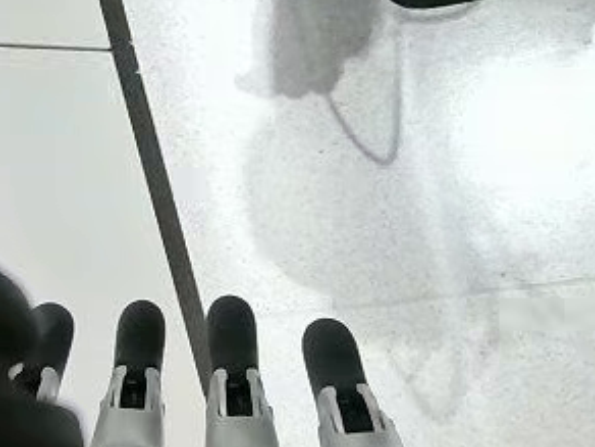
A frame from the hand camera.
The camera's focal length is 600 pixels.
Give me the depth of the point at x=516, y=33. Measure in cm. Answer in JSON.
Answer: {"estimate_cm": 57.6}
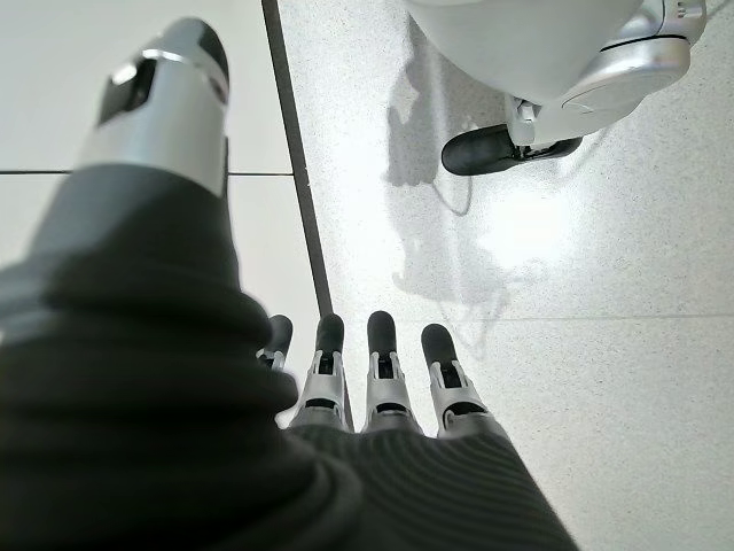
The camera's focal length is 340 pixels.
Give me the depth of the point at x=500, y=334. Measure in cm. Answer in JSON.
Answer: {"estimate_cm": 57.8}
